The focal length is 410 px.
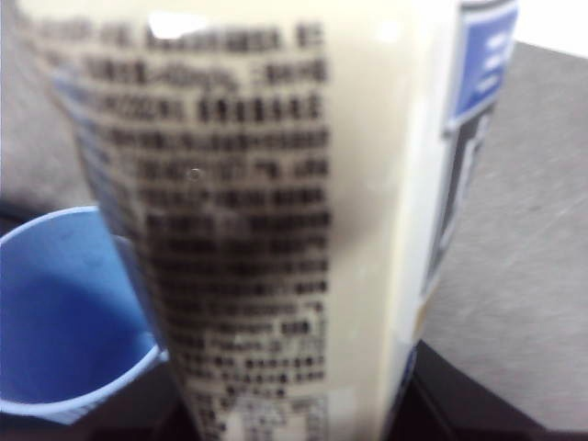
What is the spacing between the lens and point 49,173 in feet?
1.078

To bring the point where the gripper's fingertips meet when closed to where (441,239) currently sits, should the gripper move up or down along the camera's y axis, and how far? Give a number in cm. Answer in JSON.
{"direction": "up", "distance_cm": 2.6}

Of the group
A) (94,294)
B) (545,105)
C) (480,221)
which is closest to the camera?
(94,294)

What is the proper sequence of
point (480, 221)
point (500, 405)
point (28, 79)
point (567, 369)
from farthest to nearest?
point (28, 79), point (480, 221), point (567, 369), point (500, 405)

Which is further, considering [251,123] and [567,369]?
[567,369]

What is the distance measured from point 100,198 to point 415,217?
0.154 ft

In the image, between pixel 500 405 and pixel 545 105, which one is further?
pixel 545 105

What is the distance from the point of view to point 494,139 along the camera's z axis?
42.2cm

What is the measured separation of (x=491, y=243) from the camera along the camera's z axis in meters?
0.338

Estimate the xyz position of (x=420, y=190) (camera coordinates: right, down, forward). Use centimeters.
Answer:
(1.7, -0.4, 6.0)

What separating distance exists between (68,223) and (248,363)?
15.3cm

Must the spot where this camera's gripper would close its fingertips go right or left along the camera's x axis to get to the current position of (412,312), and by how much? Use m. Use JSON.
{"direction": "right", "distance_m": 0.018}

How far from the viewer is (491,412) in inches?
2.76

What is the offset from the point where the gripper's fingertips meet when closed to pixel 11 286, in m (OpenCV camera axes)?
(-0.121, -0.002, 0.050)

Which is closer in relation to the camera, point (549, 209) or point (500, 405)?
point (500, 405)

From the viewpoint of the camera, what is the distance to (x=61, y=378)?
20.7cm

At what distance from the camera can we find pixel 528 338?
29.0cm

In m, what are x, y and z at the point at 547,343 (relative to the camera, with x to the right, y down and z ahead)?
(0.170, 0.086, 0.289)

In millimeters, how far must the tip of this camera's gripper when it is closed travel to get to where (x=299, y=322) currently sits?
65

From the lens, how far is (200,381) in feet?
0.214

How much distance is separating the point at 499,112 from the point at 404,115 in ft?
1.501

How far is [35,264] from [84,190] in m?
0.156

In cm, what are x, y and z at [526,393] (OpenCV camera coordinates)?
(14.4, 11.1, 26.5)

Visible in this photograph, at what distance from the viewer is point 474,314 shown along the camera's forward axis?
11.68 inches

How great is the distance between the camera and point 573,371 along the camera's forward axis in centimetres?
27.8

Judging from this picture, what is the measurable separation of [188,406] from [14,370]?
13.9 cm
